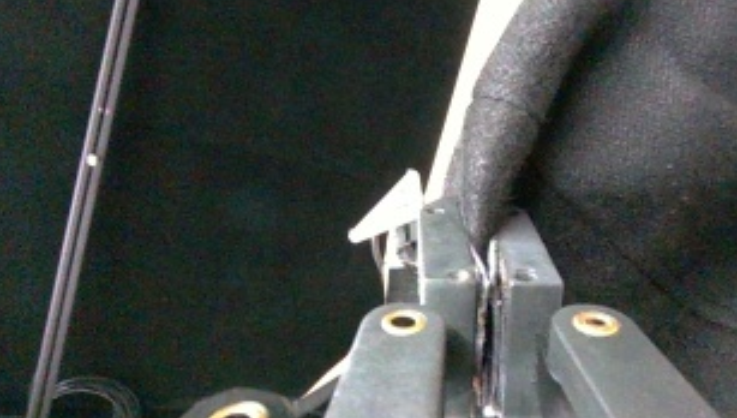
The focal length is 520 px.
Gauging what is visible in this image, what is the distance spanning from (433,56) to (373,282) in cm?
65.1

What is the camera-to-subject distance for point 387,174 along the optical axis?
1428mm

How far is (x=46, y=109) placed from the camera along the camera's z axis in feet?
3.730

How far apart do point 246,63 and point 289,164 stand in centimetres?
26.2

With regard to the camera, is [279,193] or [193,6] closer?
[193,6]

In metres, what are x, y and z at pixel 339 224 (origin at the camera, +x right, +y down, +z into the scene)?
(-0.074, 0.042, 1.437)

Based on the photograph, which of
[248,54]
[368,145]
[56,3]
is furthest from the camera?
[368,145]

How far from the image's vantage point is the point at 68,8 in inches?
43.00

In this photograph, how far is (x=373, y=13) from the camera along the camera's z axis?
1281 millimetres

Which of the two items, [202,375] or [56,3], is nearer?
[56,3]

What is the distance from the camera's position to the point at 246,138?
1.290 meters

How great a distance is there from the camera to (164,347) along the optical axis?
140.4 cm

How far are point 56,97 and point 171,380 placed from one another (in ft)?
2.499

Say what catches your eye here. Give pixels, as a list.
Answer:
- black cloth (706,123)

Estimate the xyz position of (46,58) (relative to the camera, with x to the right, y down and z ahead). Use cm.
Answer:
(-64.0, -30.1, 110.9)

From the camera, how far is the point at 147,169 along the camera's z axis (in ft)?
4.087

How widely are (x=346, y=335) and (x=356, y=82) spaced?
0.726 metres

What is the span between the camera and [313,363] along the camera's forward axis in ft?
5.087
